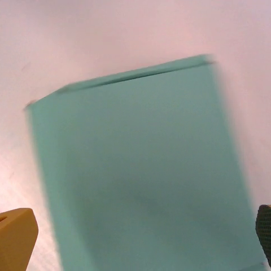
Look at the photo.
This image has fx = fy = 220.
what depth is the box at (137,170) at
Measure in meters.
The box at (137,170) sits about 0.174 meters away.
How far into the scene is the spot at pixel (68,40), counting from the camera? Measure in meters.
Approximately 0.184 meters.
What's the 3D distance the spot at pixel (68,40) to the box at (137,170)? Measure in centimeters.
Roughly 12.0 centimeters.
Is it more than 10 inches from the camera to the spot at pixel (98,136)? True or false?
false
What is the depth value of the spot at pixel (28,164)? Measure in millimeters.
176 millimeters.
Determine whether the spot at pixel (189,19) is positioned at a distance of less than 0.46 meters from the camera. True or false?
true
